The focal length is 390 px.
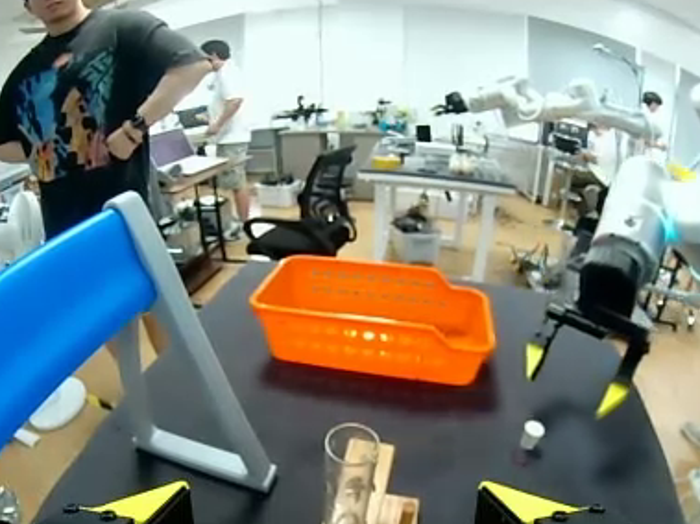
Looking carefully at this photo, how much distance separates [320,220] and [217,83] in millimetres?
1505

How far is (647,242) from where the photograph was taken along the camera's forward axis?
14.64 inches

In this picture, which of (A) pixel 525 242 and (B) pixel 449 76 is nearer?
(A) pixel 525 242

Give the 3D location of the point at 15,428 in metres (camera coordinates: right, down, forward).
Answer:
(-0.164, 0.071, 0.126)

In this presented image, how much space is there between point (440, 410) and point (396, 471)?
0.339ft

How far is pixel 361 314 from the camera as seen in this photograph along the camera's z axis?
1.915 ft

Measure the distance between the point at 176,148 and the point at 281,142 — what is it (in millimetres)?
1894

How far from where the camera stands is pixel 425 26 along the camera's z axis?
4.303 m

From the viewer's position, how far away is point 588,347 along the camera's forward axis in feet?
1.752

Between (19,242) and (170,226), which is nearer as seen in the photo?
(19,242)

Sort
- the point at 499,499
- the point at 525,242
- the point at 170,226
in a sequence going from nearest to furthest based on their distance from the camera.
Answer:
1. the point at 499,499
2. the point at 170,226
3. the point at 525,242

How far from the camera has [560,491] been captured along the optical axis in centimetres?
30.3

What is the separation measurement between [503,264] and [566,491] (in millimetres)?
2607

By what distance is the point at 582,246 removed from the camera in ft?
6.479

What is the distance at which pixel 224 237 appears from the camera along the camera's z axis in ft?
9.313

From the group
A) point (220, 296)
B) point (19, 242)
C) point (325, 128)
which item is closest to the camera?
point (220, 296)

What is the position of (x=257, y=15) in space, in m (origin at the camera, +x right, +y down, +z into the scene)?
(-1.180, -3.520, 4.580)

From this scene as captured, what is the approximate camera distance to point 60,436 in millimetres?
1227

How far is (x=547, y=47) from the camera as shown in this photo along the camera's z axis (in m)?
4.072

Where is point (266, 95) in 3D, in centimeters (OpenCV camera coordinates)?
(-108.9, -236.0, 501.1)

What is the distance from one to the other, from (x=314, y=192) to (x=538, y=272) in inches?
57.81

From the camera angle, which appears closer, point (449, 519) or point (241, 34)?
point (449, 519)

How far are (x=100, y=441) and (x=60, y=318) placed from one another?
0.284 metres
